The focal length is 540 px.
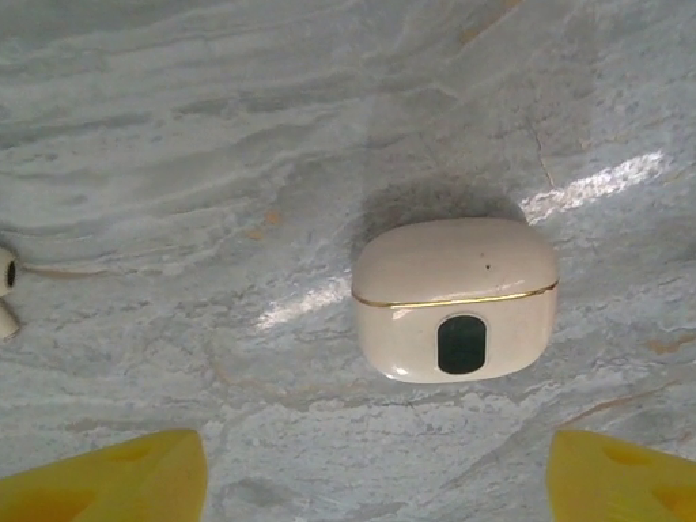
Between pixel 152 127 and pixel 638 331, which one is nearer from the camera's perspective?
pixel 152 127

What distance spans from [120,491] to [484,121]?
0.111 metres

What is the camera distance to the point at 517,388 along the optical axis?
6.72 inches

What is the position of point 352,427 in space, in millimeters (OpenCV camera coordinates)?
(2, 56, 178)

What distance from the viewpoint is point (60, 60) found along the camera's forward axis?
129 millimetres

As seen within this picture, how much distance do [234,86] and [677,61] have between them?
0.109 m

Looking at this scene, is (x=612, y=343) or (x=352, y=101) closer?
(x=352, y=101)

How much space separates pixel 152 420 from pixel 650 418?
167 millimetres

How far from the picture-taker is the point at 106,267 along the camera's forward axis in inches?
6.03

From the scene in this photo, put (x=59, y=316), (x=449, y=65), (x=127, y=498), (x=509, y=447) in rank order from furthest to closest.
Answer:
1. (x=509, y=447)
2. (x=59, y=316)
3. (x=449, y=65)
4. (x=127, y=498)

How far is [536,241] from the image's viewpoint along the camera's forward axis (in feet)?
0.436

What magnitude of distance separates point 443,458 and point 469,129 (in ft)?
0.373

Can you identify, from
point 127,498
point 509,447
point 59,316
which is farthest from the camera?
point 509,447

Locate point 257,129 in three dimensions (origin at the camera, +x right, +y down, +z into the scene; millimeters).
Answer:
(-23, -33, 136)

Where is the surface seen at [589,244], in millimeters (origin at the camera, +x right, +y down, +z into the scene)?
(68, -5, 148)

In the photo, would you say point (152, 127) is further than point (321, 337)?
No

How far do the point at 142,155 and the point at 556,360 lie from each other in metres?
0.135

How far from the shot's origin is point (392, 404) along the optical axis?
174 mm

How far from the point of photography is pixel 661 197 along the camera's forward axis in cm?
14.2

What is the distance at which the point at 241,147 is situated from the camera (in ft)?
0.451

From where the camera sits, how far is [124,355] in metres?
0.166

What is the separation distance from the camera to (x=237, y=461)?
0.185 m

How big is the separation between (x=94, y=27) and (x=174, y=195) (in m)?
0.043
